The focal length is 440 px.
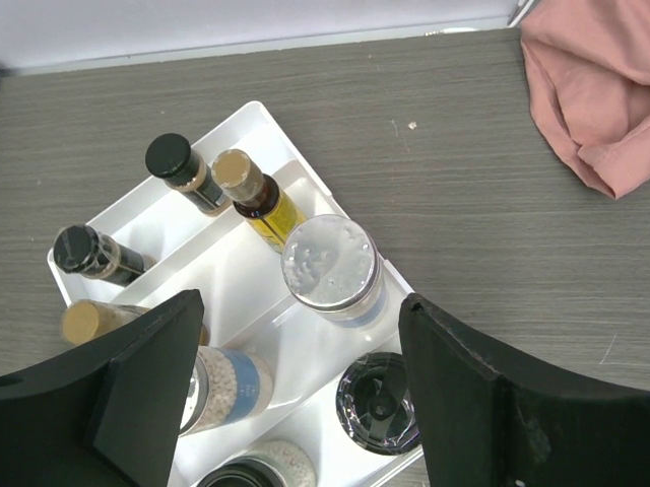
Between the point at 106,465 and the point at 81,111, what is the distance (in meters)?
0.56

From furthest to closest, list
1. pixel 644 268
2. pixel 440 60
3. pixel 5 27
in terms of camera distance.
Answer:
pixel 5 27 → pixel 440 60 → pixel 644 268

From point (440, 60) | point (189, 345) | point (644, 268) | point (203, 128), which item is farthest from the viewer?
point (203, 128)

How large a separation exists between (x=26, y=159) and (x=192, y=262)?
27.6cm

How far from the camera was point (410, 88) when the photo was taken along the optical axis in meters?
0.45

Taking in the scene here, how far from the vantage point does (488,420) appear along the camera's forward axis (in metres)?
0.08

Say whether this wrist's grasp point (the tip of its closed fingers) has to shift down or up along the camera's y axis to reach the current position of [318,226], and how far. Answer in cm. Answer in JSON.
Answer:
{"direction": "up", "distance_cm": 3.0}

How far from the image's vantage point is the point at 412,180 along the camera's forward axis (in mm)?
425

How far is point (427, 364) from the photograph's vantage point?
0.12m

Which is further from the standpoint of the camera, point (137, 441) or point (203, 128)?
point (203, 128)

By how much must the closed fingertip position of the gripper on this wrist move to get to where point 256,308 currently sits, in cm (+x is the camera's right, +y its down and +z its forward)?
(-5.6, 4.2, 26.6)

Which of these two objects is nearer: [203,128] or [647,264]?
[647,264]

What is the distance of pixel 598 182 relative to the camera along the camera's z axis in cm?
37.1

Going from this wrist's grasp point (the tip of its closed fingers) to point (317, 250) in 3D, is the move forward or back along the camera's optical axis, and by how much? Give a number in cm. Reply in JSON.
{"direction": "forward", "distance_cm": 11.2}

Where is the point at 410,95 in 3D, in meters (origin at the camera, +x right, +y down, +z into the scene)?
(0.086, -0.150, 0.450)

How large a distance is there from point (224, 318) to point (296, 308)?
0.07 meters

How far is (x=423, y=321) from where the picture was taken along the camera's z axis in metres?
0.12

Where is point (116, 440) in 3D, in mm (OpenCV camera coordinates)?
(-41, 39, 84)

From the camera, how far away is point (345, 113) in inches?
18.06

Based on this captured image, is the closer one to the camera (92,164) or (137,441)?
(137,441)

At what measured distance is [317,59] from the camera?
0.48m

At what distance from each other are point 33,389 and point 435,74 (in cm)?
46.0

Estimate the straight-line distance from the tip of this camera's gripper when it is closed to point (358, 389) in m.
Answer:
0.14

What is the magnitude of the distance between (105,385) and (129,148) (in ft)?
1.57

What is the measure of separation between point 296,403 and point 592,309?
0.852 feet

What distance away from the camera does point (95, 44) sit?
21.37 inches

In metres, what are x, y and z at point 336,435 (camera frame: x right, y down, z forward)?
(0.010, 0.163, 0.371)
